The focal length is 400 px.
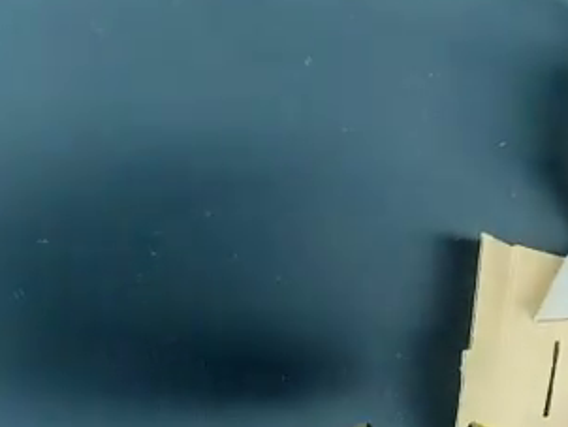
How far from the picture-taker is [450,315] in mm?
165

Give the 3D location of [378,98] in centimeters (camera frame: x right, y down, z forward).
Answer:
(4.1, -5.4, 17.7)

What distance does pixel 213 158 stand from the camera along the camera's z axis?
17.0 centimetres

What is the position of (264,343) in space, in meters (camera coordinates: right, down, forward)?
(-0.010, 0.053, 0.161)

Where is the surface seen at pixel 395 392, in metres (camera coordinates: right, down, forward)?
(0.048, 0.080, 0.160)

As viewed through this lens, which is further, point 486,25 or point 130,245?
point 486,25

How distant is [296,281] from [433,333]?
6.7cm

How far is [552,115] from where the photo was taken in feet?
0.599

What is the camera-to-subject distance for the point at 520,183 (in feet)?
0.576

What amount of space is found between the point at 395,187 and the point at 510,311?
0.278 ft

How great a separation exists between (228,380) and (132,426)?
0.174ft

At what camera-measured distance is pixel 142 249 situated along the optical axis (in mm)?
163

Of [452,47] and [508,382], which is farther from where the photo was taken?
[452,47]

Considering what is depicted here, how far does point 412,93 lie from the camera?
0.584ft

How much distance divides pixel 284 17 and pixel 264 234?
0.105 metres

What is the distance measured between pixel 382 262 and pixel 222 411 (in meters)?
0.096

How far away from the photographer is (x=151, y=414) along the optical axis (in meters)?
0.154

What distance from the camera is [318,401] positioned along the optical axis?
15.8cm

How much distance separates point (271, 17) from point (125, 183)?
0.100 m

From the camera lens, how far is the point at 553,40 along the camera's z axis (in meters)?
0.190
